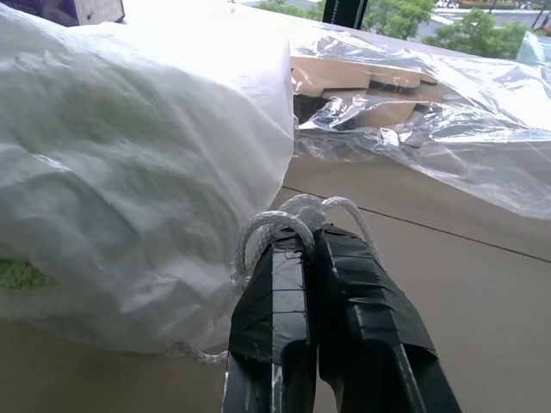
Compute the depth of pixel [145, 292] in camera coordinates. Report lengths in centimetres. 9.1
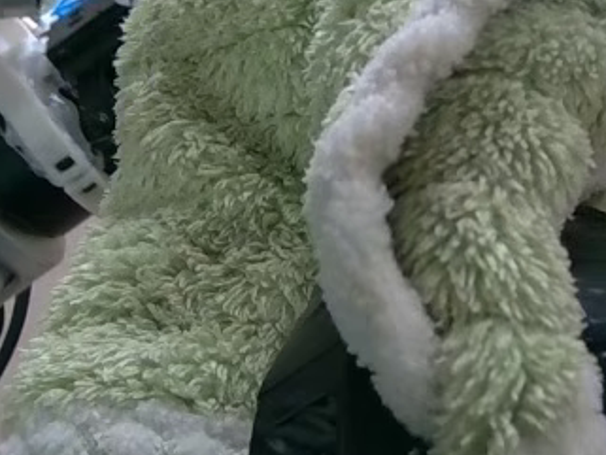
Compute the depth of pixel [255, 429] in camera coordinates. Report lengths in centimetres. 6.5
